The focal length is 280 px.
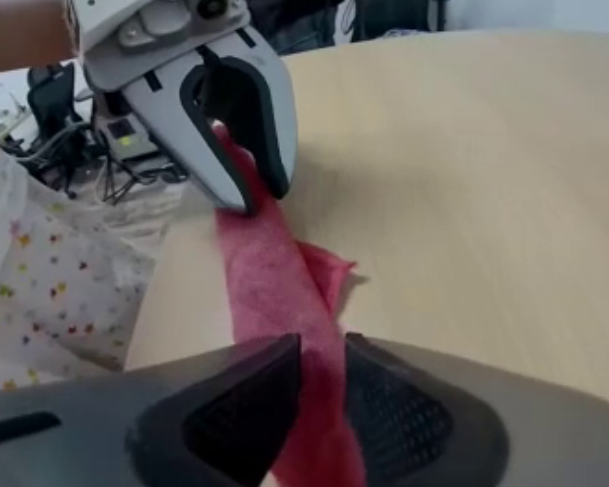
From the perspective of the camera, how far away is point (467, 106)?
235 mm

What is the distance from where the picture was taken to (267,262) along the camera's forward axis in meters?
0.153

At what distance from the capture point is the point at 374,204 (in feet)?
0.612

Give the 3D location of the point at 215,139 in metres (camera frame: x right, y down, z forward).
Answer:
(-0.051, -0.057, 0.147)

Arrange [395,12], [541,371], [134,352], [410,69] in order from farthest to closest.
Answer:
1. [395,12]
2. [410,69]
3. [134,352]
4. [541,371]

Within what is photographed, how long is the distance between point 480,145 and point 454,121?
43 millimetres

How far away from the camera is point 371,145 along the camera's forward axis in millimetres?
227

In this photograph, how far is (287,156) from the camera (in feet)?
0.550

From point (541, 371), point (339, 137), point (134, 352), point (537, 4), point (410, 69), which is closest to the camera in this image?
point (541, 371)

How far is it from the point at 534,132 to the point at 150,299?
1.111ft

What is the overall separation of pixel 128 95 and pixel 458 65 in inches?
15.14

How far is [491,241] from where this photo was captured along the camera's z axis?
0.149m

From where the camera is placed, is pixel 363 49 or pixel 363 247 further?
pixel 363 49

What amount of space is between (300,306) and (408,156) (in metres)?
0.148

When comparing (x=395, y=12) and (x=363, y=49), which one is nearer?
(x=363, y=49)

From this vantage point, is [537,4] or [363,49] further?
[537,4]

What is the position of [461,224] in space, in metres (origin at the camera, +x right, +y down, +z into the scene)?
(0.099, -0.010, 0.161)

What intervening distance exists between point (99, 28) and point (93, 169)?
100.76 inches

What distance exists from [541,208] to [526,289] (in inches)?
2.64

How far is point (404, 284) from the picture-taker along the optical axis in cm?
14.8

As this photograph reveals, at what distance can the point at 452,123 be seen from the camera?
0.731 ft

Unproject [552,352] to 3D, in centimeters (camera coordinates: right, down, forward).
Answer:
(11.8, 5.8, 10.5)

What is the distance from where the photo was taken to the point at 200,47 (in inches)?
5.41
